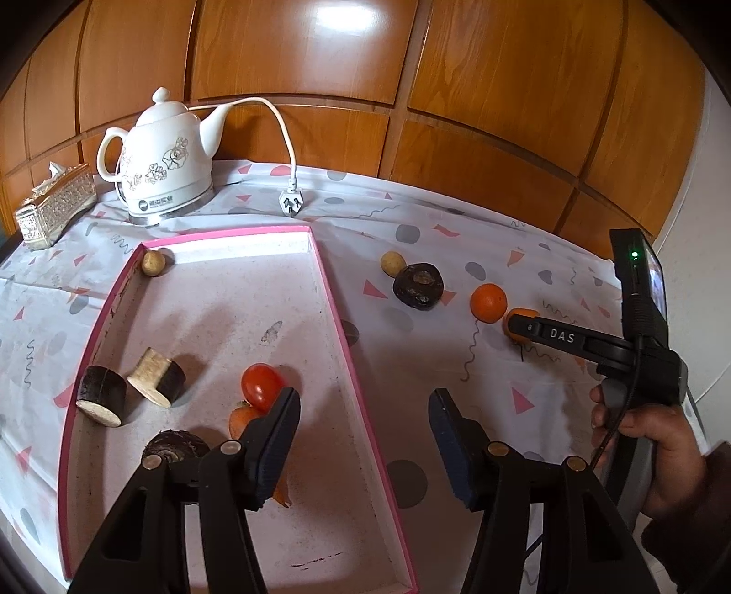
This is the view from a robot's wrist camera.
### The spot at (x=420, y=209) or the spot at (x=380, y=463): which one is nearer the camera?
the spot at (x=380, y=463)

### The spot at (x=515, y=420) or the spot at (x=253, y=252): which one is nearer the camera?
the spot at (x=515, y=420)

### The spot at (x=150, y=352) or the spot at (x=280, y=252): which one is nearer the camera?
the spot at (x=150, y=352)

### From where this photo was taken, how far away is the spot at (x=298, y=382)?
18 cm

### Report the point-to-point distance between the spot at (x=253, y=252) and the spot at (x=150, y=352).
16 cm

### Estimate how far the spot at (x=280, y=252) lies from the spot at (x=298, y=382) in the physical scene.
15 cm

